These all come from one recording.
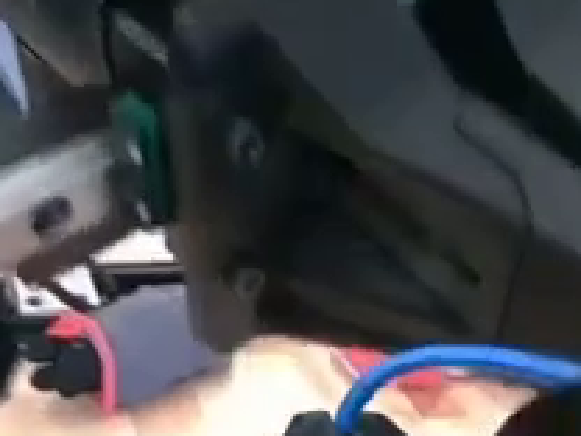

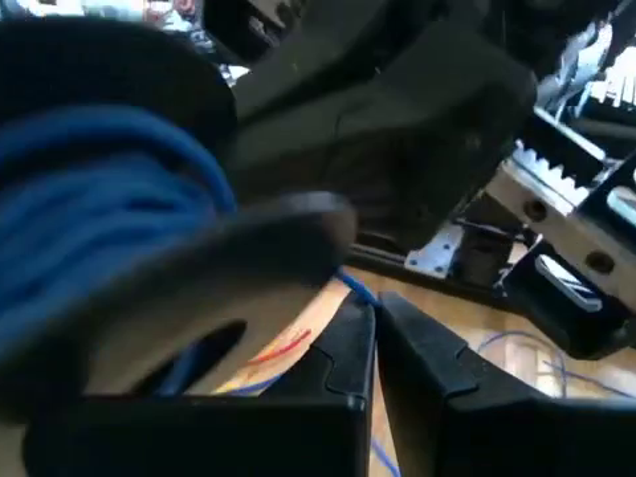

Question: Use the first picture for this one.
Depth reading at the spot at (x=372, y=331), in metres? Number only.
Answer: 0.132

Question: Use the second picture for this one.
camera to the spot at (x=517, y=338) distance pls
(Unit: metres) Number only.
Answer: 0.429

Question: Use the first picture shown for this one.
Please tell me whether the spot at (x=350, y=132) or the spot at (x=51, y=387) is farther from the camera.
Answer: spot at (x=51, y=387)

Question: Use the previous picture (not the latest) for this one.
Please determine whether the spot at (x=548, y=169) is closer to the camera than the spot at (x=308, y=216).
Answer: Yes

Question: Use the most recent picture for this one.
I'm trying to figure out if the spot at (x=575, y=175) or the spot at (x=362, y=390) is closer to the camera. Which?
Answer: spot at (x=362, y=390)

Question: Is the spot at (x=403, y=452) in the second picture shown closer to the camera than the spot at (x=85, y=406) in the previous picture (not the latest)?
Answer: Yes

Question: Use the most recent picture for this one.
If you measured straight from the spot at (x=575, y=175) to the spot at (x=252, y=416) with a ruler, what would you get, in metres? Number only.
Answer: 0.125

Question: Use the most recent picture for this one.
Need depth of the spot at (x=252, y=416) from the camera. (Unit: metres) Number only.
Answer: 0.035

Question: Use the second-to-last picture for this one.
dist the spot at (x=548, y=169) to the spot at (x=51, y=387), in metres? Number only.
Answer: 0.420

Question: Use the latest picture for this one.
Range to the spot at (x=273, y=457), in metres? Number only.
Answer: 0.035

